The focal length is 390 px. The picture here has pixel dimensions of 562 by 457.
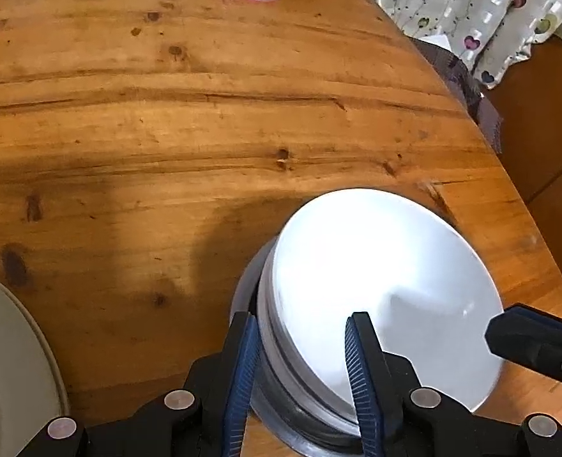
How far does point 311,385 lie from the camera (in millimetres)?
126

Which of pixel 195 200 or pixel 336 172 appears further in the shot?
pixel 336 172

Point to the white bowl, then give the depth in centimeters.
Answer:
(384, 301), 18.2 centimeters

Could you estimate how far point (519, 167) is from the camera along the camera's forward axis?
941 millimetres

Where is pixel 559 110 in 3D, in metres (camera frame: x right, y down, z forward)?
(0.712, -0.302, 0.792)

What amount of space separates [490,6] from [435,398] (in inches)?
39.40

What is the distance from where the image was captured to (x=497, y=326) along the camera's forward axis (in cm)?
14.1

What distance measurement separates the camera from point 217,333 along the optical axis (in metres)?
0.202

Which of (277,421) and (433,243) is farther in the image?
(433,243)

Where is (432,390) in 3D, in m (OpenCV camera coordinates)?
(0.034, 0.037, 0.080)

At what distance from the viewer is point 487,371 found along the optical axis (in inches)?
5.73

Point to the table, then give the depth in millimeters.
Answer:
(147, 128), 258 millimeters

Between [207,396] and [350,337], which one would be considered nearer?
[207,396]

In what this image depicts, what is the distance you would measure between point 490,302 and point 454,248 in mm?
33

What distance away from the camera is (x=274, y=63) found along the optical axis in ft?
1.128

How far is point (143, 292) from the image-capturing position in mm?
200

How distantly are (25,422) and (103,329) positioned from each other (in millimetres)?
68

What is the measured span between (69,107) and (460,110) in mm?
404

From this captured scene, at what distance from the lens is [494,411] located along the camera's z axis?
0.223 metres
